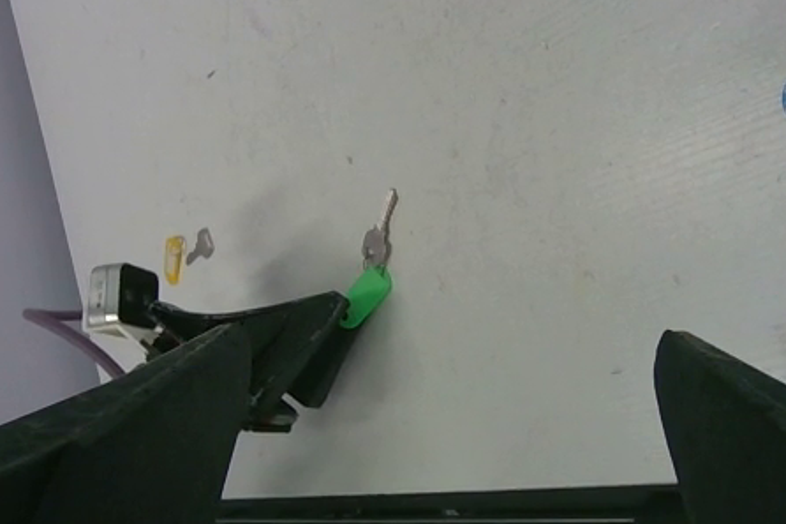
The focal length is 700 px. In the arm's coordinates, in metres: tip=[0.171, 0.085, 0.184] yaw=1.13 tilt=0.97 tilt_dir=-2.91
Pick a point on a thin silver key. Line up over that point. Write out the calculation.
Thin silver key: at (376, 242)
Where the gripper would land: (759, 240)
Gap right in the picture ≈ -0.235 m
Gap up in the picture ≈ -0.027 m
Picture right, in the arm's axes = (cos(yaw), sin(yaw)) = (cos(1.13), sin(1.13)) = (0.427, 0.904)
Picture up, in the arm's axes = (-sin(yaw), cos(yaw)) = (-0.904, 0.427)
Move = gap right · picture right + gap up · picture up = -0.235 · (0.427, 0.904) + (-0.027) · (-0.904, 0.427) = (-0.076, -0.224) m
Goal = tip + move = (0.171, 0.085) + (-0.076, -0.224) = (0.095, -0.139) m
Length of the move = √((-0.076)² + (-0.224)²) = 0.237 m
Already lined up (within 0.02 m)? 0.237 ≥ 0.02, so no
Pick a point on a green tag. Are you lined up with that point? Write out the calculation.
Green tag: at (372, 286)
Where the gripper would land: (759, 240)
Gap right in the picture ≈ -0.233 m
Gap up in the picture ≈ -0.055 m
Picture right, in the arm's axes = (cos(yaw), sin(yaw)) = (cos(1.13), sin(1.13)) = (0.427, 0.904)
Picture up, in the arm's axes = (-sin(yaw), cos(yaw)) = (-0.904, 0.427)
Move = gap right · picture right + gap up · picture up = -0.233 · (0.427, 0.904) + (-0.055) · (-0.904, 0.427) = (-0.050, -0.234) m
Goal = tip + move = (0.171, 0.085) + (-0.050, -0.234) = (0.121, -0.149) m
Length of the move = √((-0.050)² + (-0.234)²) = 0.239 m
Lined up (within 0.02 m)? 0.239 ≥ 0.02, so no
